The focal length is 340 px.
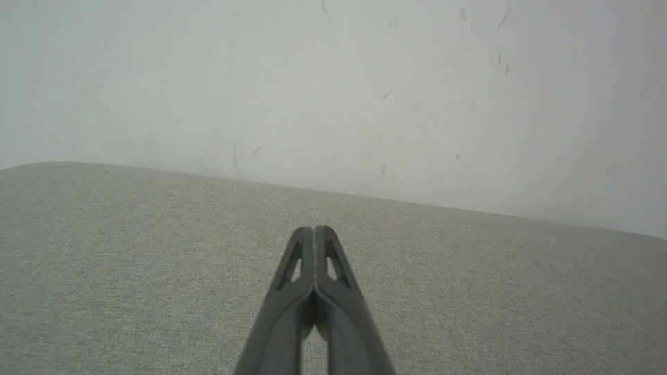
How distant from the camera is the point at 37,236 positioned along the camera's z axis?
0.960ft

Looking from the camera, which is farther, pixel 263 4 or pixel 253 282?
pixel 263 4

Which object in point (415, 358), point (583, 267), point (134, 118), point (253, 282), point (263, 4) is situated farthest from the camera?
point (134, 118)

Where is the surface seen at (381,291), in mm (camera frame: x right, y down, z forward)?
(40, 88, 290)

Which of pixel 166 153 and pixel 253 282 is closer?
pixel 253 282

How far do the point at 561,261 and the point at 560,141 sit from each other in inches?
12.21

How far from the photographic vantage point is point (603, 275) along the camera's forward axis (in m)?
0.37

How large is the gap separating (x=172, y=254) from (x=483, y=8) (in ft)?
1.71

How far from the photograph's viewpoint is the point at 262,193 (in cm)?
43.1

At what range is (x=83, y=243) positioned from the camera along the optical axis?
29.1cm

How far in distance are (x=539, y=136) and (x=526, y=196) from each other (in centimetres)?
12.3

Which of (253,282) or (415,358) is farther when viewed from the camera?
(253,282)

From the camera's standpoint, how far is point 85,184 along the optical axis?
391 mm

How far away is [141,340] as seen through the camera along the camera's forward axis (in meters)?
0.22

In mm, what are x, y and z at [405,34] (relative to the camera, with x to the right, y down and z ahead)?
(106, -228, 509)

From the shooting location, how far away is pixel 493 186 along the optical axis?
0.65 metres

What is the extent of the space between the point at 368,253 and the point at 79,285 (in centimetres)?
24.3

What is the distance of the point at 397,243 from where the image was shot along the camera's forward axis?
364mm

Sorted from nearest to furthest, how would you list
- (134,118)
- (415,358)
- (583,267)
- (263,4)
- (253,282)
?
(415,358), (253,282), (583,267), (263,4), (134,118)

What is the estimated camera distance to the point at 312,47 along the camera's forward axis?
1.676 feet

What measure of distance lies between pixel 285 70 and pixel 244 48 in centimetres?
6.8

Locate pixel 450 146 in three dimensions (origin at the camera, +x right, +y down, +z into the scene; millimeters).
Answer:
(201, -71, 601)

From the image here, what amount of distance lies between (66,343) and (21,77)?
1.708ft
